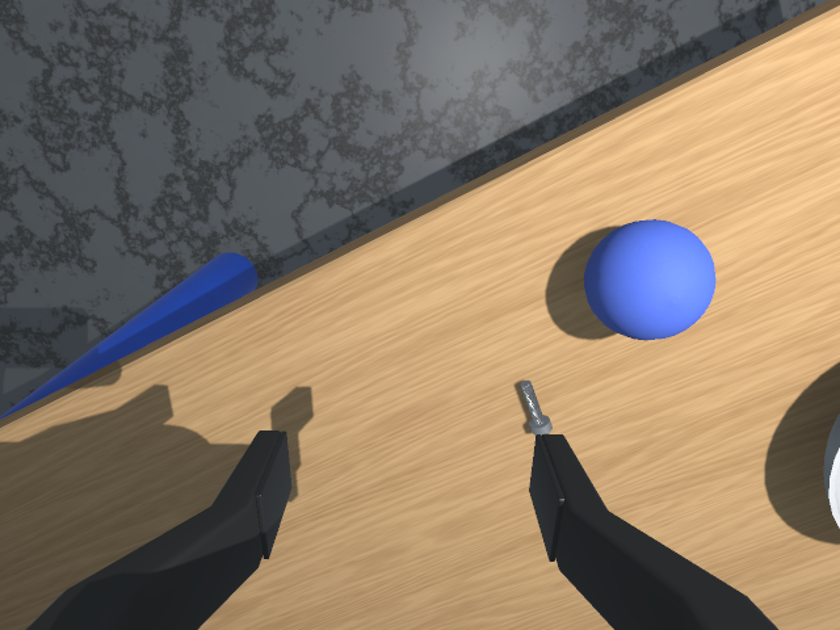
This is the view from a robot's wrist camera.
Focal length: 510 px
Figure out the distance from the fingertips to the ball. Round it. about 14 centimeters
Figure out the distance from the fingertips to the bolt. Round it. about 18 centimeters
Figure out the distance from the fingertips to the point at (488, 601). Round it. about 28 centimeters
